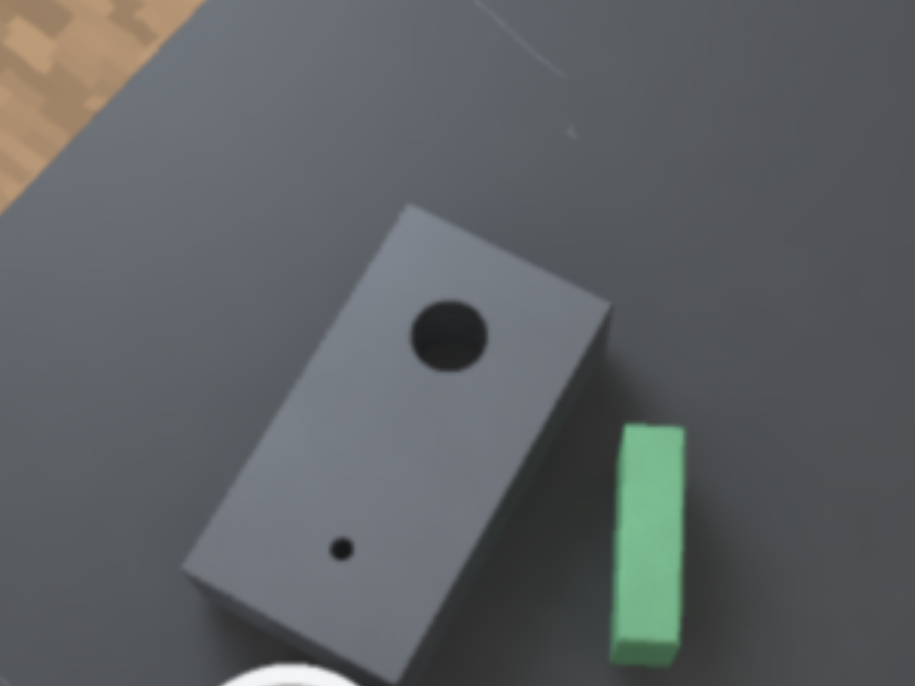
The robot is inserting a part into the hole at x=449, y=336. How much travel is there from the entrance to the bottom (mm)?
Roughly 31 millimeters

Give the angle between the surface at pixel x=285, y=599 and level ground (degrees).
Roughly 1°

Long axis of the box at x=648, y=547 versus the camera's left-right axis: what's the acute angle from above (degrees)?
Roughly 86°

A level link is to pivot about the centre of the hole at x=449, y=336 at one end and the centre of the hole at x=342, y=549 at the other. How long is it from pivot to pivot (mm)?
Roughly 70 millimeters

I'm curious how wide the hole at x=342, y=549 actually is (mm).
Roughly 7 millimeters

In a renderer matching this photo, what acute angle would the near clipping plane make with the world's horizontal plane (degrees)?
Roughly 22°

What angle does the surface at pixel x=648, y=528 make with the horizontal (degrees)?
Roughly 0°

